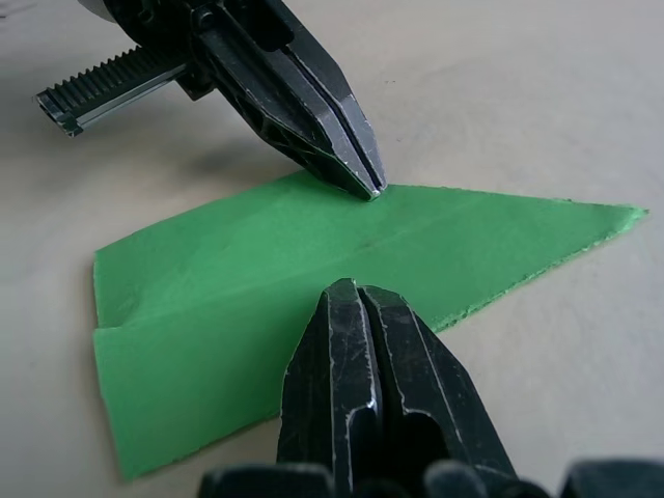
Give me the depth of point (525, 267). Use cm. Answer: I'd say 10 cm.
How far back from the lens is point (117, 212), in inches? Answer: Point (117, 212) sits about 5 in away.
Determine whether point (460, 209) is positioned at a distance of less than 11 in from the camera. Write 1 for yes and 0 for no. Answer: 1
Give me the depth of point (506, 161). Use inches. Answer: Looks like 5 in.
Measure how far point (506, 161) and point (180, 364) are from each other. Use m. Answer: Somewhere around 0.11 m.
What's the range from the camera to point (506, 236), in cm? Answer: Point (506, 236) sits about 11 cm away.
